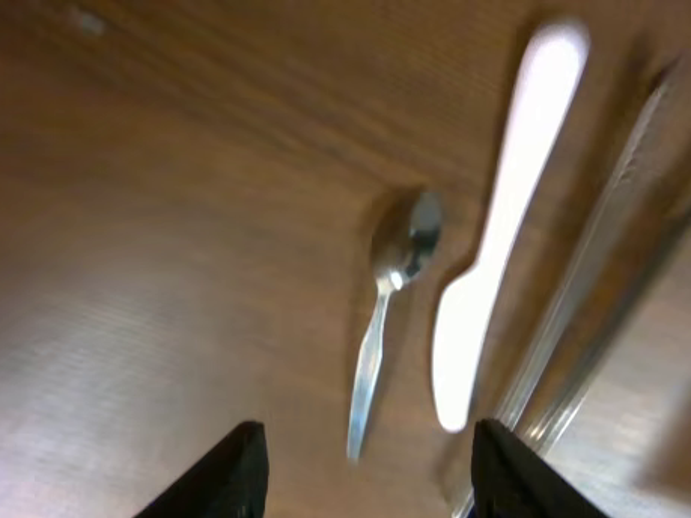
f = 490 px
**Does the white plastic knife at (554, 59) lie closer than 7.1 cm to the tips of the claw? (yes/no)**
no

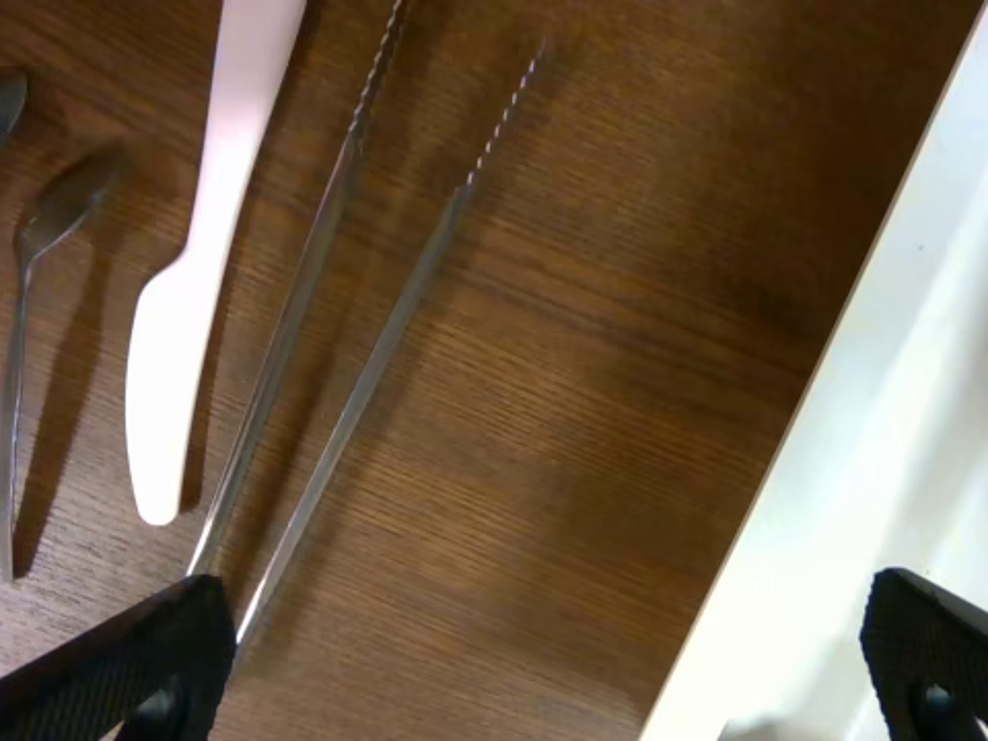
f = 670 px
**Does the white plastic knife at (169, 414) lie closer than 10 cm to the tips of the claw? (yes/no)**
no

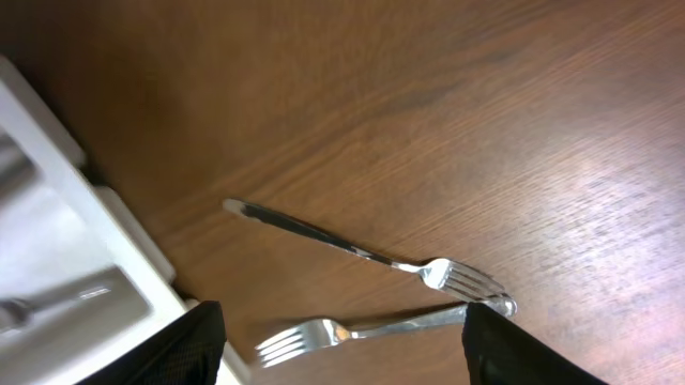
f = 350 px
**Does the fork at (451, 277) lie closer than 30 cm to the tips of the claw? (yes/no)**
yes

